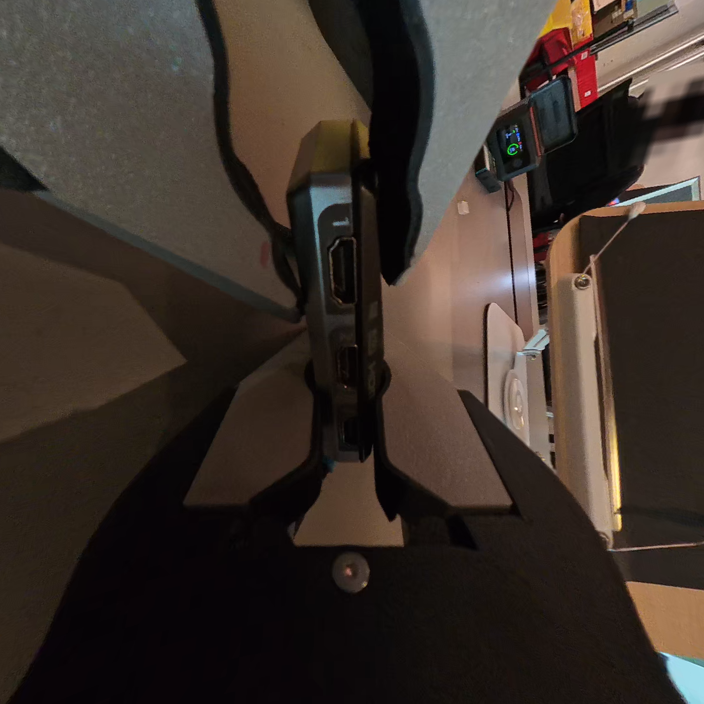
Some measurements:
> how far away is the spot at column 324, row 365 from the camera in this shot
Maybe 8.2 centimeters.
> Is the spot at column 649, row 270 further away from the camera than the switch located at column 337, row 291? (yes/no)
Yes.
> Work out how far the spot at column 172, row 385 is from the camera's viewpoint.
The depth is 10.3 centimeters.
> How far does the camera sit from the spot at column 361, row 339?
The spot at column 361, row 339 sits about 7.8 centimeters away.
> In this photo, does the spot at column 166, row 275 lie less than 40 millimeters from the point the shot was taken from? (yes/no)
No.
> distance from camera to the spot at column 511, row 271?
About 45.9 centimeters.
